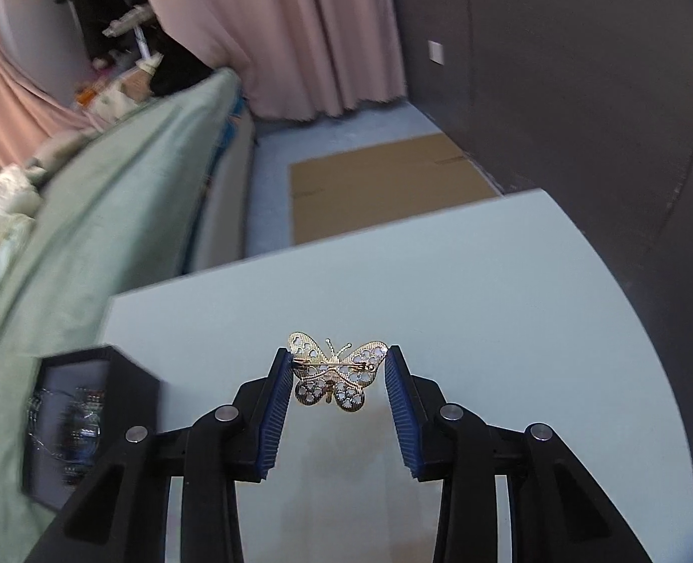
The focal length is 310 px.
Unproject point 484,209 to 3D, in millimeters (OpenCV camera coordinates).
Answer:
(113, -59, 229)

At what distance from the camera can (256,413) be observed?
0.08 metres

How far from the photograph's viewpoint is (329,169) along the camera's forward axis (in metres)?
1.14

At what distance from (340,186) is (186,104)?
0.61 meters

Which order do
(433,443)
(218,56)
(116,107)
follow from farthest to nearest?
1. (116,107)
2. (218,56)
3. (433,443)

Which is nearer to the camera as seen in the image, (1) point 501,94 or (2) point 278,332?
(2) point 278,332

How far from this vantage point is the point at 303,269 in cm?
22.8

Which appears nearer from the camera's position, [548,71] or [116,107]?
[548,71]

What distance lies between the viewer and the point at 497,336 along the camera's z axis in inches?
6.54

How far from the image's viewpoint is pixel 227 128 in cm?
87.1

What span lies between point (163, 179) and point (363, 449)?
20.70 inches

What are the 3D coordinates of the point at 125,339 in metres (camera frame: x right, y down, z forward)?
(-0.194, 0.052, 0.217)

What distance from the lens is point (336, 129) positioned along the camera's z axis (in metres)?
1.36

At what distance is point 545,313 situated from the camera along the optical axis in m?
0.17

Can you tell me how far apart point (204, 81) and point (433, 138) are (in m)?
0.99

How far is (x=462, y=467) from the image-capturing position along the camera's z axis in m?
0.06

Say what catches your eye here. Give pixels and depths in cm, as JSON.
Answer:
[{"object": "bed", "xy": [101, 218], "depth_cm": 39.4}, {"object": "black box", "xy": [101, 408], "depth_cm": 12.1}, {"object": "tabletop", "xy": [512, 308], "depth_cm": 17.4}, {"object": "gold butterfly brooch", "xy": [336, 376], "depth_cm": 11.9}]

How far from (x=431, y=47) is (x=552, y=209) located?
113.2 centimetres
